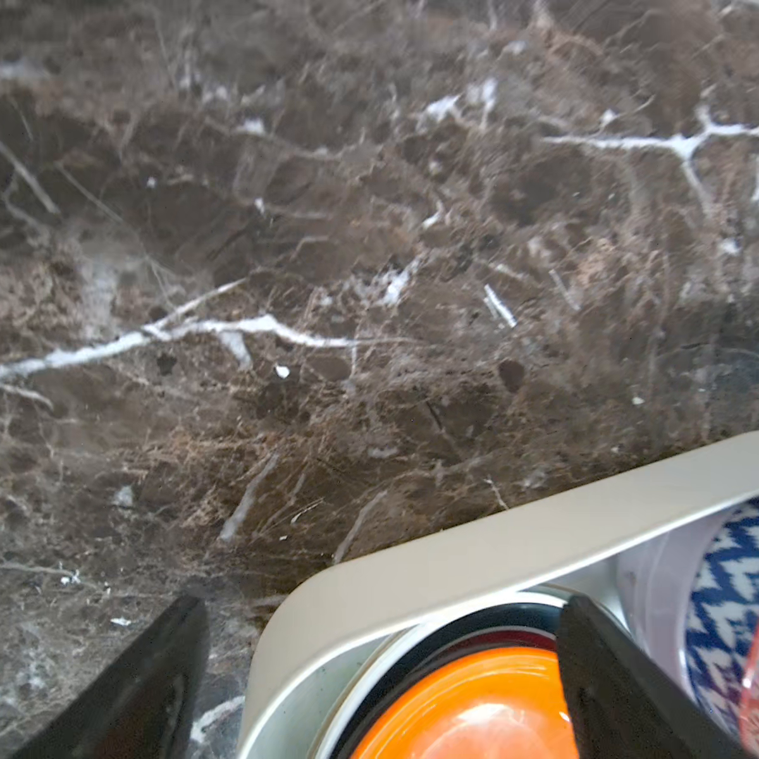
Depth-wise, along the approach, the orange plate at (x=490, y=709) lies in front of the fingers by 3.8 cm.
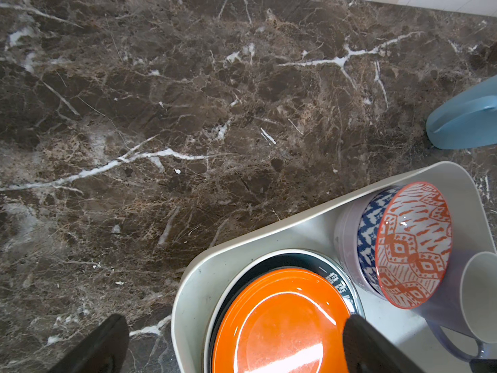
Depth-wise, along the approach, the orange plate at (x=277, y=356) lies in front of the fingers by 7.3 cm.
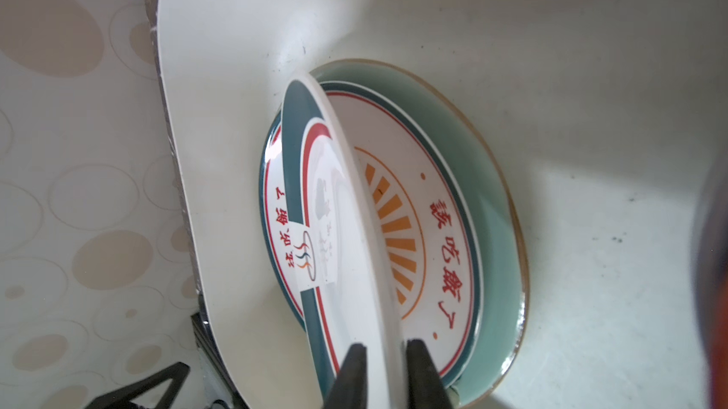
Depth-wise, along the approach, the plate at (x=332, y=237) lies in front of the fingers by 7.0 cm.
